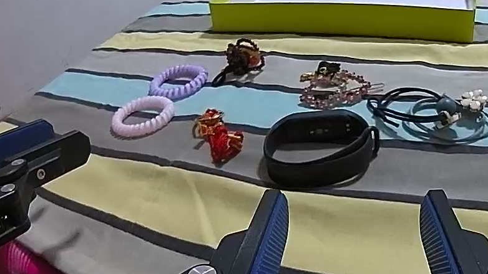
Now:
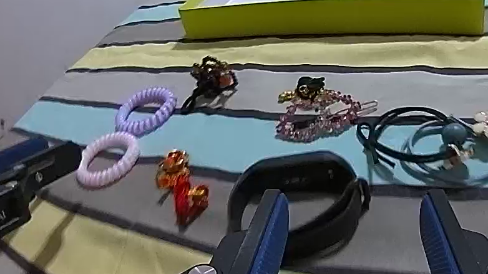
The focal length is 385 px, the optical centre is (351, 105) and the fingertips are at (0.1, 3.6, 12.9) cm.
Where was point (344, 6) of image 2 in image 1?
[355, 11]
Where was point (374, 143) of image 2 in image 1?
[381, 111]
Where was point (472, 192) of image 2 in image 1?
[460, 147]
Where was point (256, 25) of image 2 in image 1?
[276, 23]
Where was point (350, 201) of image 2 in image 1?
[365, 142]
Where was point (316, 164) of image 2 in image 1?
[337, 118]
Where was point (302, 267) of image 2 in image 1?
[322, 190]
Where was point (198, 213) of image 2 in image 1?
[233, 154]
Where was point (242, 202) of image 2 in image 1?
[274, 145]
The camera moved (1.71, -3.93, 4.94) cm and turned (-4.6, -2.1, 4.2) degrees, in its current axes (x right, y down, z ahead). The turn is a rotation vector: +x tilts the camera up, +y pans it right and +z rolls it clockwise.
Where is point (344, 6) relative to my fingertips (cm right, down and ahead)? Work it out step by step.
In image 1: (355, 11)
Lens distortion: small
Corrected for the turn = (355, 11) rotated by (4.6, 2.1, -4.2) degrees = (361, -23)
Disparity in y = -23 - 6 = -29 px
Pixels from centre = -23 - 105 = -128 px
Depth = (focal length * move down - pixels from centre * move ahead) / disparity = (385 * (-3.93) - (-128) * 4.94) / (-29) = (-1513.05 - (-632.32)) / (-29) = -880.73 / (-29) = 30.4 cm
Right of the camera = (x - centre x) * depth / focal length = (344 - 351) * 30.4 / 385 = -0.6 cm
Down from the camera = (y - centre y) * depth / focal length = (6 - 105) * 30.4 / 385 = -7.8 cm
From the fingertips = (right, down, depth) - fingertips = (-0.6, -7.8, 30.4) - (0.1, 3.6, 12.9) = (-0.7, -11.4, 17.5) cm
If I closed now, would that point be between the fingertips? no
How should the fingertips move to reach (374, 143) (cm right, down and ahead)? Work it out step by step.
In image 1: (381, 111)
Lens distortion: small
Corrected for the turn = (381, 111) rotated by (4.6, 2.1, -4.2) degrees = (395, 77)
Disparity in y = 77 - 143 = -66 px
Pixels from centre = 77 - 105 = -28 px
Depth = (focal length * move down - pixels from centre * move ahead) / disparity = (385 * (-3.93) - (-28) * 4.94) / (-66) = (-1513.05 - (-138.32)) / (-66) = -1374.73 / (-66) = 20.8 cm
Right of the camera = (x - centre x) * depth / focal length = (374 - 351) * 20.8 / 385 = 1.2 cm
Down from the camera = (y - centre y) * depth / focal length = (143 - 105) * 20.8 / 385 = 2.1 cm
From the fingertips = (right, down, depth) - fingertips = (1.2, 2.1, 20.8) - (0.1, 3.6, 12.9) = (1.1, -1.5, 7.9) cm
If I closed now, would that point be between the fingertips? no
